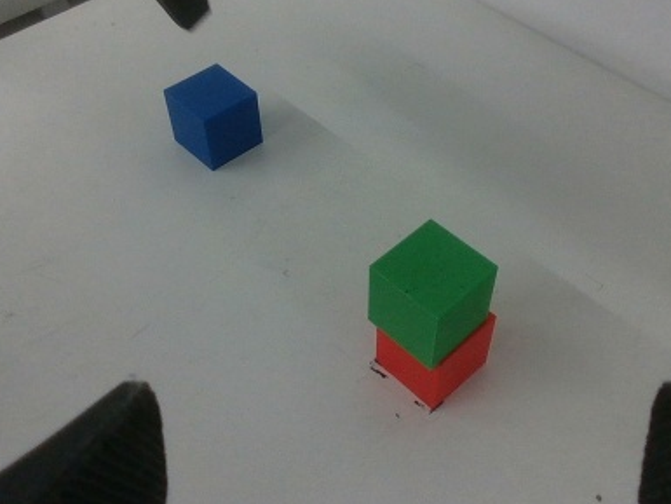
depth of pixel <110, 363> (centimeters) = 50
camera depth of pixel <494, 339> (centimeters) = 51
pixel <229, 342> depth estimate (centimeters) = 51
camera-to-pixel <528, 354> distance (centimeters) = 51
